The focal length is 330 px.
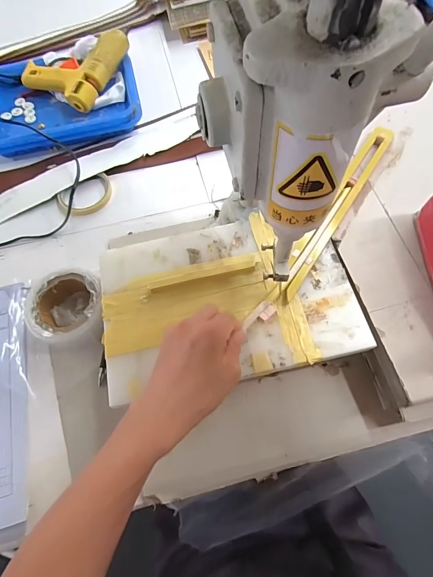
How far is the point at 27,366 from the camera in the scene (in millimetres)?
432

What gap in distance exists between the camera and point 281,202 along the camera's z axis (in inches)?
9.56

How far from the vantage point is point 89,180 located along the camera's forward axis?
1.813 feet

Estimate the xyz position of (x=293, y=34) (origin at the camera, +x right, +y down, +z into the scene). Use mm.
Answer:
(37, -122, 158)

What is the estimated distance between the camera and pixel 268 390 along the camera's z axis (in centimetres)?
41.2

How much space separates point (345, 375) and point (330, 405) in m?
0.04

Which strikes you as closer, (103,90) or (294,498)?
(294,498)

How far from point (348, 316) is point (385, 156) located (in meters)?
0.25

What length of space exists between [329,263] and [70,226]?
39.5cm

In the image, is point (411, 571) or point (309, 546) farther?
point (411, 571)

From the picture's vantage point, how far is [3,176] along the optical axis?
0.58 metres

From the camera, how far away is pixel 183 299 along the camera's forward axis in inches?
15.82

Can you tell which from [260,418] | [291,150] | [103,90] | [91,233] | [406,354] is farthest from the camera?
[103,90]

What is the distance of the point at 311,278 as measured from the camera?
15.87 inches

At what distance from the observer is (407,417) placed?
0.35 m

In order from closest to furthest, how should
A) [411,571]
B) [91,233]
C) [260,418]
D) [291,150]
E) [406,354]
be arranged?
[291,150]
[406,354]
[260,418]
[91,233]
[411,571]

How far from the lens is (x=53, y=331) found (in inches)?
16.00

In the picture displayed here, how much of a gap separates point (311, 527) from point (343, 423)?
0.670 feet

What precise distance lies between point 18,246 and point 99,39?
0.40 m

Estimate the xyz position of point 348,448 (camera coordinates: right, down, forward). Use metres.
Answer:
(0.153, 0.185, 0.383)

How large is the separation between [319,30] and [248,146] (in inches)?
2.73

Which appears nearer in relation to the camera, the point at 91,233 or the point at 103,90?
the point at 91,233

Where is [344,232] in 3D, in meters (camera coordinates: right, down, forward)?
(0.165, -0.072, 0.425)
